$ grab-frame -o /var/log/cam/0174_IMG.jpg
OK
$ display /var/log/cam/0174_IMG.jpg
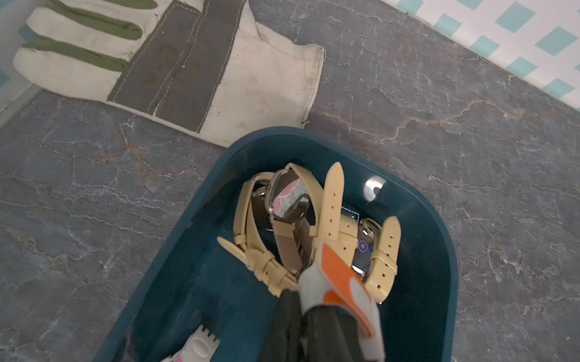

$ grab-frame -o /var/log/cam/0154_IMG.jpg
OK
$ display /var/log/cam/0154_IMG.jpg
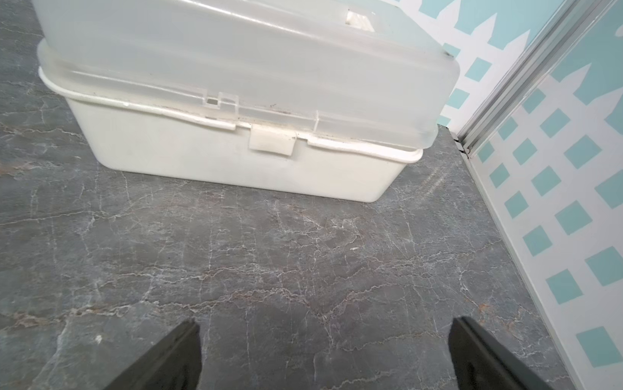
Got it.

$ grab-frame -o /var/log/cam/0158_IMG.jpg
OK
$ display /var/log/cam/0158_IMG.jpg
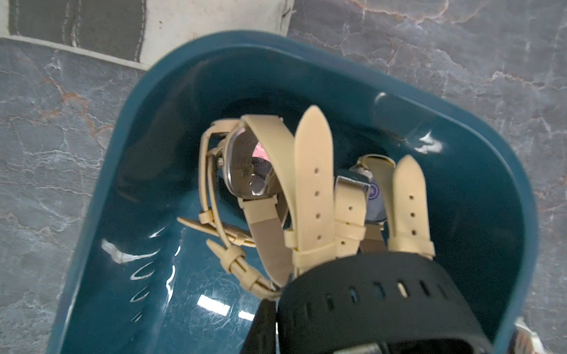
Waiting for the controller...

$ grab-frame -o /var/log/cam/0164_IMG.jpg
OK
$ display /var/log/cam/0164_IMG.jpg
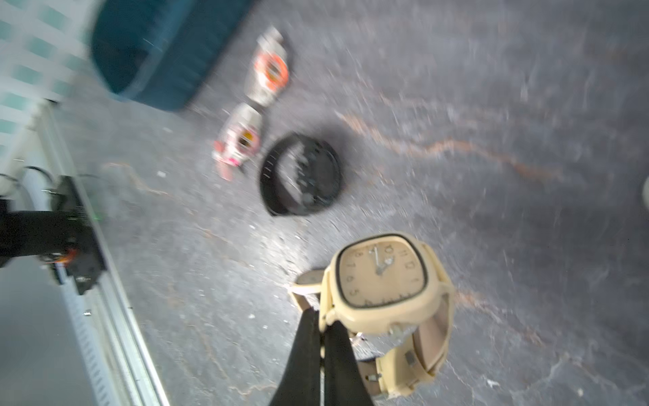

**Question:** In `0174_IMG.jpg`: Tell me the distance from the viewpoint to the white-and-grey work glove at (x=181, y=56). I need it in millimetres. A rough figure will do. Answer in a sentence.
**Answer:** Seen from the camera, the white-and-grey work glove at (x=181, y=56) lies at a depth of 273 millimetres.

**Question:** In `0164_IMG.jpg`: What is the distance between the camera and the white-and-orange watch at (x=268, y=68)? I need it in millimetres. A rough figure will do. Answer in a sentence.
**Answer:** The white-and-orange watch at (x=268, y=68) has a depth from the camera of 233 millimetres.

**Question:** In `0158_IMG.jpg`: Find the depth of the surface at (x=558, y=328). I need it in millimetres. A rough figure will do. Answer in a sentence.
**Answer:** Relative to the camera, the surface at (x=558, y=328) sits at a depth of 159 millimetres.

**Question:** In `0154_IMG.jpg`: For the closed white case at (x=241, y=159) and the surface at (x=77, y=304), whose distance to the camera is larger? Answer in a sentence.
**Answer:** Of the closed white case at (x=241, y=159) and the surface at (x=77, y=304), the more distant from the viewpoint is the closed white case at (x=241, y=159).

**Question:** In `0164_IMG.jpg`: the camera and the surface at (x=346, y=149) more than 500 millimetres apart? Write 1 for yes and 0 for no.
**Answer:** 0

